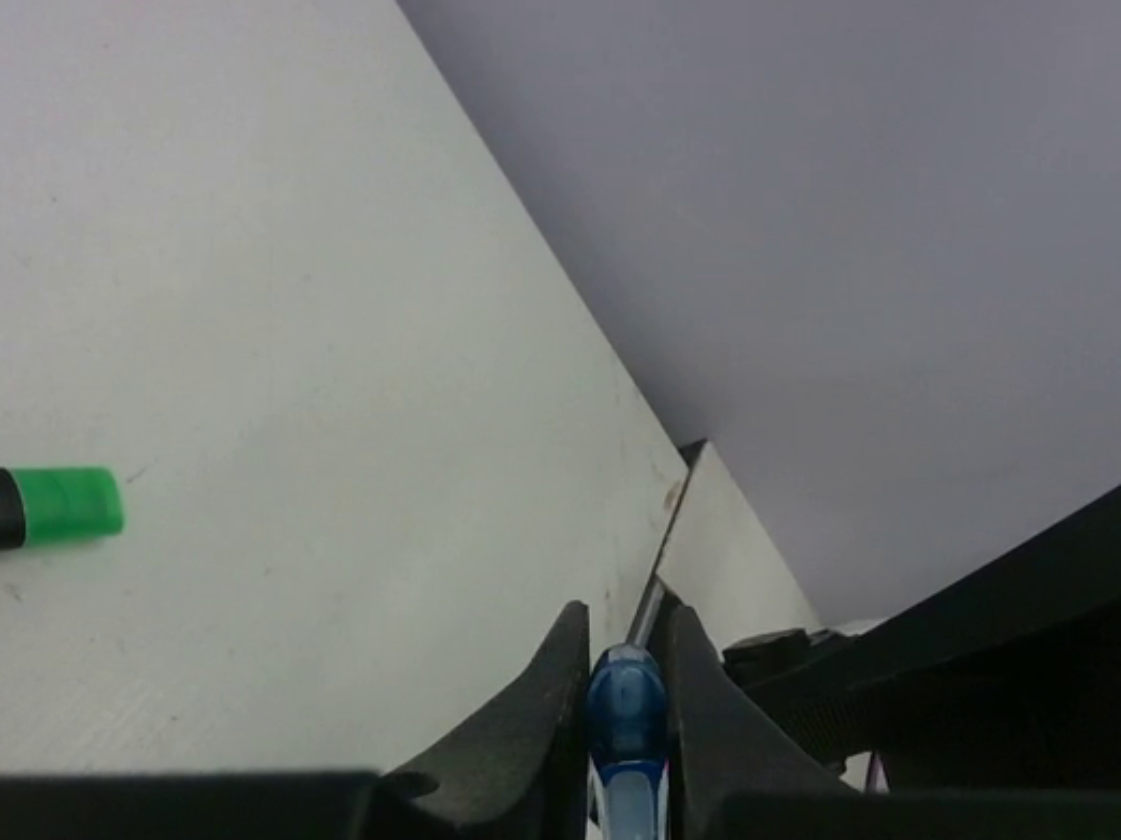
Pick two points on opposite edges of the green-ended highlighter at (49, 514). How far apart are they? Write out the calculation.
Physical size ≈ 2.5 cm
Opposite edges: (49, 470), (49, 543)
Size in pixels = 543 − 470 = 73 px
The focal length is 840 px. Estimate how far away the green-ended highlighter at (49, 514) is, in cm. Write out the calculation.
Depth = focal length × physical size / size in pixels = 840 × 2.5 / 73 = 28.8 cm
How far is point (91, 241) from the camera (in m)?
0.332
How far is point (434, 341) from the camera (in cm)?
49.7
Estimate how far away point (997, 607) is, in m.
0.171
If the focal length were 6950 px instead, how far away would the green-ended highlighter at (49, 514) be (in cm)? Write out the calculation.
Depth = focal length × physical size / size in pixels = 6950 × 2.5 / 73 = 238.0 cm
